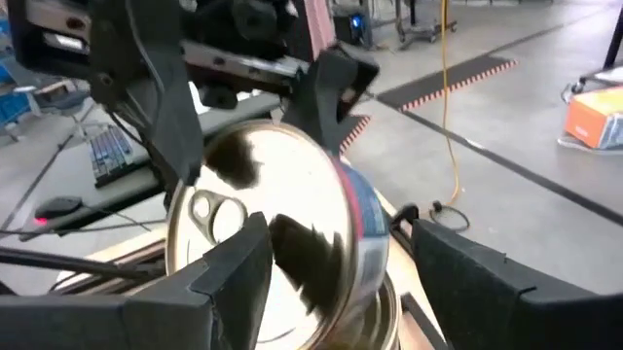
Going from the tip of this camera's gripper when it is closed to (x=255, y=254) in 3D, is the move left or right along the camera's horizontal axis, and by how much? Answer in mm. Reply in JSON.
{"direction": "left", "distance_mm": 26}

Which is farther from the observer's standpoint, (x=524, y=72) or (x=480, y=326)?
(x=524, y=72)

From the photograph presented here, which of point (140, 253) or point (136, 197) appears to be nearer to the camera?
point (140, 253)

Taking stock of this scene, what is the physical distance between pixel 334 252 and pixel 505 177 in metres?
2.296

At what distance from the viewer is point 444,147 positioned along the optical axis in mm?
2443

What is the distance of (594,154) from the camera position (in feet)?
6.706

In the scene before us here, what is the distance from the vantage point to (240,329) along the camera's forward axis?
2.88 inches

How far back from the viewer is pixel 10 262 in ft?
1.789

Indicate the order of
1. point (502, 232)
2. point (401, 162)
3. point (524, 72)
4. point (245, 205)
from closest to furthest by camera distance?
point (245, 205) → point (502, 232) → point (401, 162) → point (524, 72)

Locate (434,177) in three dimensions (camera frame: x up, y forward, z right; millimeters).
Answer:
(-5, 2183, 828)

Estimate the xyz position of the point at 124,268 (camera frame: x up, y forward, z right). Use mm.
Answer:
(-189, 640, -393)

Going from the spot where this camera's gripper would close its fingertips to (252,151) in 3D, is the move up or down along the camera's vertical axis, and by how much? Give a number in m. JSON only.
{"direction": "up", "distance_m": 0.029}

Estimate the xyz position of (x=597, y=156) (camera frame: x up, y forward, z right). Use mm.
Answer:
(135, 2024, 1835)

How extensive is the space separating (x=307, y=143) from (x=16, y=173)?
4.316m

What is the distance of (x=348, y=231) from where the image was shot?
0.330 feet

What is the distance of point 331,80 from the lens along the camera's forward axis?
168mm

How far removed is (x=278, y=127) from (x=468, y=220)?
1.937 m

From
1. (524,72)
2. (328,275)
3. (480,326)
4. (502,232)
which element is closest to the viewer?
(480,326)

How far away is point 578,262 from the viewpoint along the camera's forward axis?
1469mm

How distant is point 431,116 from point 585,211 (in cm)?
144.3

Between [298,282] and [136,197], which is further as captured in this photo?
[136,197]

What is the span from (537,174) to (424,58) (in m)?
2.583

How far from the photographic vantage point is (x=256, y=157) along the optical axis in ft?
0.401

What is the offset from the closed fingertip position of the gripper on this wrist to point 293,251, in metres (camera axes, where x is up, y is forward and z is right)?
(-0.007, 0.000, -0.018)

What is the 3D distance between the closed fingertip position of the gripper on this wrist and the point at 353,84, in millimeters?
98

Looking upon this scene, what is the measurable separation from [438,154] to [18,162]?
14.001 feet

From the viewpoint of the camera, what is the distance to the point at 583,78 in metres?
2.613
